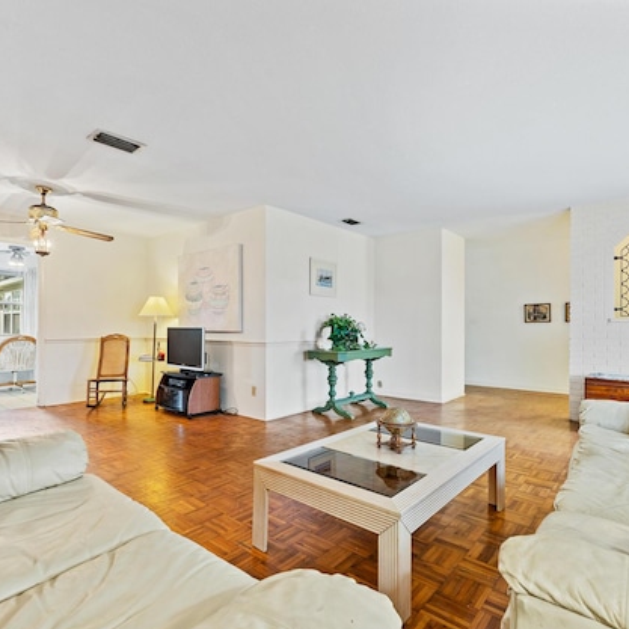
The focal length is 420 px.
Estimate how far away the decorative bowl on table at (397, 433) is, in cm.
205.1
